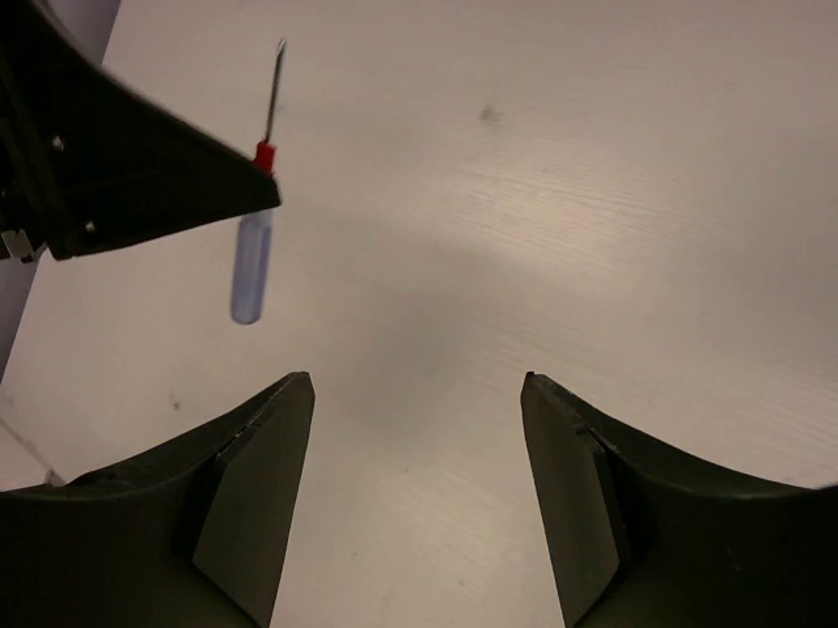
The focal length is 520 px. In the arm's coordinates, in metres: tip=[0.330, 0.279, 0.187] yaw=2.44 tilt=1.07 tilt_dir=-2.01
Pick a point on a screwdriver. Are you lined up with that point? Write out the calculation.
Screwdriver: pixel (257, 225)
Spot straight below the gripper: (553, 387)
Error right in the picture: about -0.099 m
Error up in the picture: about 0.074 m
Picture right, in the arm's axes = (cos(yaw), sin(yaw)) = (cos(2.44), sin(2.44)) = (-0.764, 0.645)
Picture up, in the arm's axes = (-sin(yaw), cos(yaw)) = (-0.645, -0.764)
Move = error right * picture right + error up * picture up = -0.099 * (-0.764, 0.645) + 0.074 * (-0.645, -0.764) = (0.028, -0.120) m
Goal = tip + move = (0.330, 0.279) + (0.028, -0.120) = (0.358, 0.159) m
Length of the move = sqrt(0.028^2 + (-0.120)^2) = 0.123 m
Lined up (within 0.02 m)? 0.123 >= 0.02, so no
